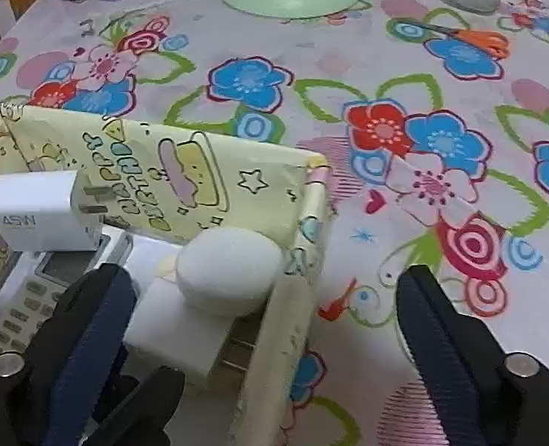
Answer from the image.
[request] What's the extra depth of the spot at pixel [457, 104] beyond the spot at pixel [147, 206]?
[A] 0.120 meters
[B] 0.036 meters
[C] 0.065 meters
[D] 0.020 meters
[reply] [A] 0.120 meters
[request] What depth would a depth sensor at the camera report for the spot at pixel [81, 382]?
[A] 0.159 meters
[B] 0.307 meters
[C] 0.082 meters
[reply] [C] 0.082 meters
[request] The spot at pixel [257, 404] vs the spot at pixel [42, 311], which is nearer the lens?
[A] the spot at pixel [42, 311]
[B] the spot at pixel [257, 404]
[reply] [B] the spot at pixel [257, 404]
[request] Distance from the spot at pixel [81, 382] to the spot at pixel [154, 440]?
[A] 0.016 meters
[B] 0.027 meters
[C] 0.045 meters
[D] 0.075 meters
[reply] [B] 0.027 meters
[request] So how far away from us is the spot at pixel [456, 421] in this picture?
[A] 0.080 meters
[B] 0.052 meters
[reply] [A] 0.080 meters
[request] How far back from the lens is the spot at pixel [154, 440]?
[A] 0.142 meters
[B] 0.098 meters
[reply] [B] 0.098 meters
